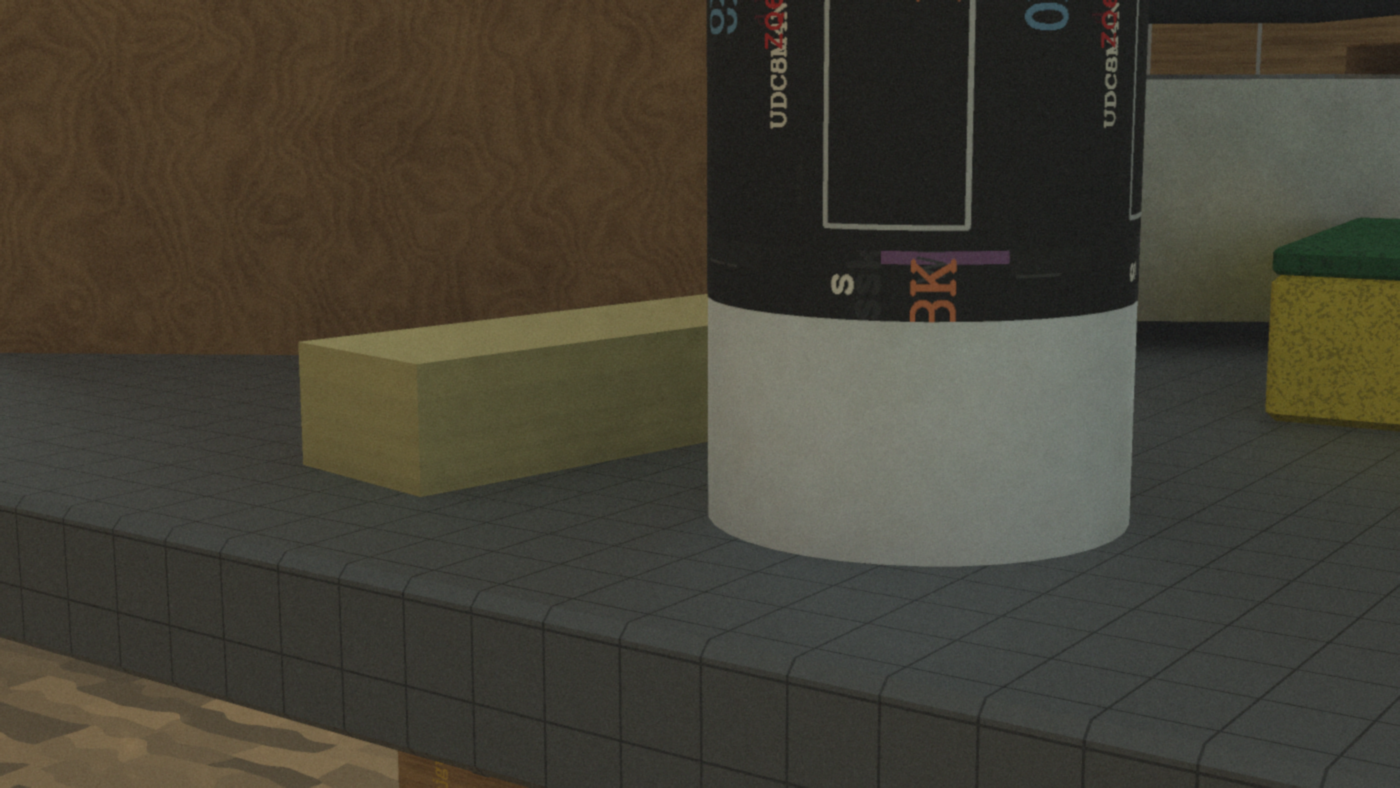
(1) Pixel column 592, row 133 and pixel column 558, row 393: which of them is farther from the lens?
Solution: pixel column 592, row 133
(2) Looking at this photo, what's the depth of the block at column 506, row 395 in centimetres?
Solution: 36.4
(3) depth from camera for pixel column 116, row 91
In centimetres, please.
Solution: 52.1
